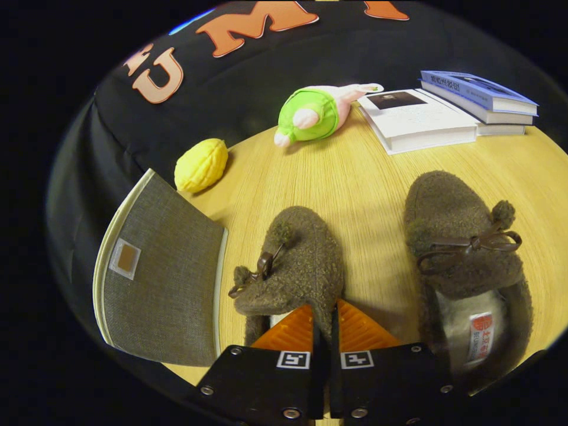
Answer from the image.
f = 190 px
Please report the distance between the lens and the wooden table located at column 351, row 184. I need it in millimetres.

244 millimetres.

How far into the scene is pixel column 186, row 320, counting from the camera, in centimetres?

17.8 centimetres.

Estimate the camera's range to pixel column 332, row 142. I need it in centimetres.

33.3 centimetres.

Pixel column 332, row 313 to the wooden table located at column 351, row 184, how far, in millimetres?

190 millimetres.

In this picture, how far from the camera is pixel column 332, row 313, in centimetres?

11.2 centimetres.

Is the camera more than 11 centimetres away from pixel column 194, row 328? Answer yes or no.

Yes.

